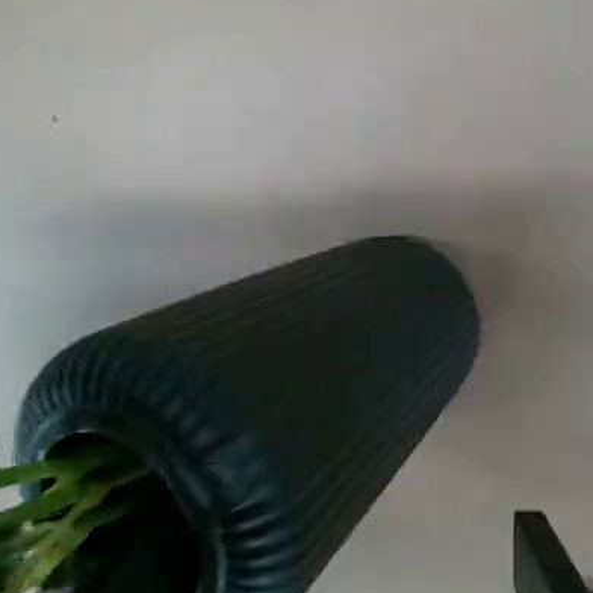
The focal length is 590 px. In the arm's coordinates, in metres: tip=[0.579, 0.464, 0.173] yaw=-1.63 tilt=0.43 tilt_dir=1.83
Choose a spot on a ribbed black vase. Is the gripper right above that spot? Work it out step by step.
Ribbed black vase: at (277, 392)
Going straight down, the gripper lands at: (346, 516)
Error right in the picture ~ -0.019 m
Error up in the picture ~ 0.033 m
Picture right, in the arm's axes = (cos(yaw), sin(yaw)) = (cos(-1.63), sin(-1.63)) = (-0.059, -0.998)
Picture up, in the arm's axes = (-sin(yaw), cos(yaw)) = (0.998, -0.059)
Move = error right * picture right + error up * picture up = -0.019 * (-0.059, -0.998) + 0.033 * (0.998, -0.059) = (0.034, 0.017) m
Goal = tip + move = (0.579, 0.464) + (0.034, 0.017) = (0.613, 0.481) m
Distance to move = sqrt(0.034**2 + 0.017**2) = 0.038 m
Lined up (within 0.02 m)? 0.038 >= 0.02, so no
